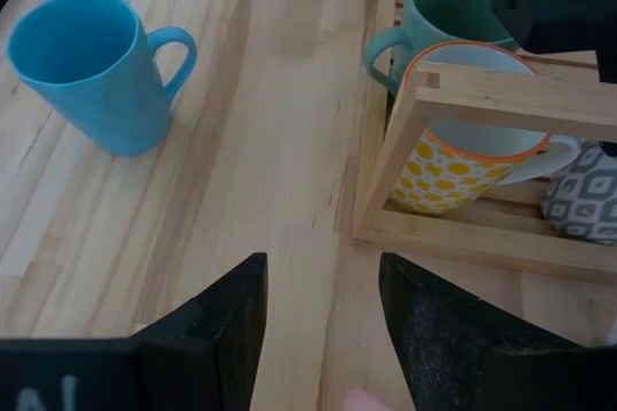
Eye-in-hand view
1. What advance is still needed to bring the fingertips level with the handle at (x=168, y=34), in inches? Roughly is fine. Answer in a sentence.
The forward offset of the handle at (x=168, y=34) from the gripper's fingertips along the tool axis is 8 inches.
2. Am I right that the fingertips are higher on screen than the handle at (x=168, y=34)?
No.
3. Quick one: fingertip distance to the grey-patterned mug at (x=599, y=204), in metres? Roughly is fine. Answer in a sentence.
The grey-patterned mug at (x=599, y=204) sits 0.22 metres from the gripper's fingertips.
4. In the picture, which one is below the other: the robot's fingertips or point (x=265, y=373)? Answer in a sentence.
In the picture, point (x=265, y=373) is below the robot's fingertips.
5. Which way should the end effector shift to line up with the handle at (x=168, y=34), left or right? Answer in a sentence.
To reach the handle at (x=168, y=34), the hand has to go left.
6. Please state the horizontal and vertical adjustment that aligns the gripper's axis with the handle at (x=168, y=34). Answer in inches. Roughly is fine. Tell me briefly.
Move 4 inches to the left and 3 inches up.
